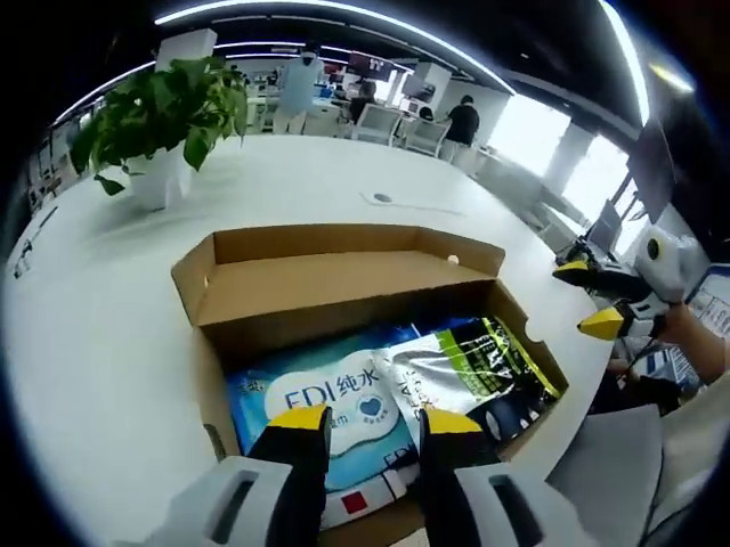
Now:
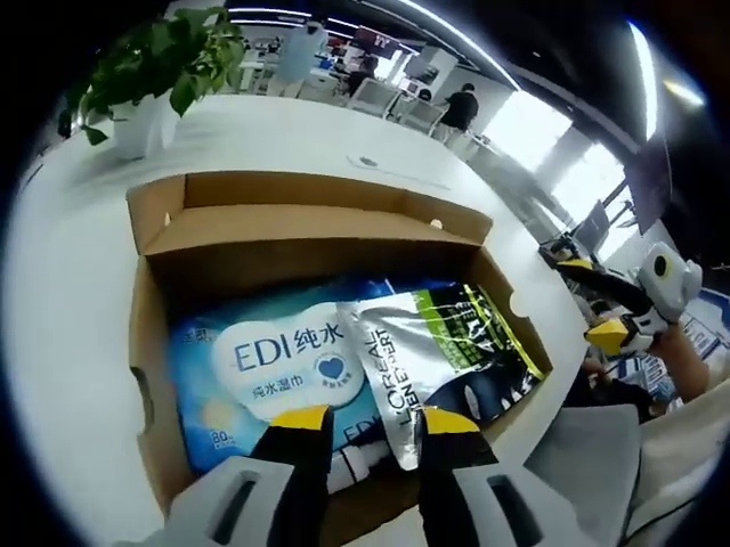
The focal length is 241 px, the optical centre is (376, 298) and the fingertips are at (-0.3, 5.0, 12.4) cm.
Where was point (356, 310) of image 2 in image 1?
[388, 355]
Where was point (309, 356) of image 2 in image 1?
[351, 398]
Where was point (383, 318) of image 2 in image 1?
[412, 360]
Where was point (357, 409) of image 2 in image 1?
[394, 439]
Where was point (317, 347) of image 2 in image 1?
[357, 390]
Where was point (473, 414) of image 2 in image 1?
[494, 435]
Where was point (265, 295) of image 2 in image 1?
[306, 347]
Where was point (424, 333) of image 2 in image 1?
[448, 370]
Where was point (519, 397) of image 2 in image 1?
[537, 416]
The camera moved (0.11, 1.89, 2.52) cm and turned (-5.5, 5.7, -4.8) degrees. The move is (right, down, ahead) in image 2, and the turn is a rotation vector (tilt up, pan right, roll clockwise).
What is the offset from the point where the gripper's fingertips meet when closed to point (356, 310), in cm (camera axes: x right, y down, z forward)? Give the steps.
Match in image 1: (388, 355)
Lens distortion: small
Without the rotation = (388, 355) rotated by (5.5, -5.7, 4.8) degrees = (360, 331)
Parallax in y = 331 − 310 = 21 px
Pixels from centre = 331 − 298 = 33 px
Depth = (focal length × move down − pixels from centre × move ahead) ÷ parallax = (241 × 1.89 − 33 × 2.52) ÷ 21 = (455.49 − 83.16) ÷ 21 = 372.33 ÷ 21 = 17.7 cm
Right of the camera = (x − centre x) × depth ÷ focal length = (356 − 376) × 17.7 ÷ 241 = -1.5 cm
Down from the camera = (y − centre y) × depth ÷ focal length = (310 − 298) × 17.7 ÷ 241 = 0.9 cm
Offset = (right, down, depth) − fingertips = (-1.5, 0.9, 17.7) − (-0.3, 5.0, 12.4) = (-1.2, -4.1, 5.3) cm
Would closing now pinch that exact spot? no
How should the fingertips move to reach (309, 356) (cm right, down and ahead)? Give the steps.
Match in image 1: (351, 398)
Lens distortion: too large to triangulate
Estimated depth ≈ 14.7 cm
Right of the camera ≈ -4.2 cm
Down from the camera ≈ 3.7 cm
Offset = (right, down, depth) − fingertips = (-4.2, 3.7, 14.7) − (-0.3, 5.0, 12.4) = (-3.9, -1.3, 2.3) cm
Would closing now pinch that exact spot? no
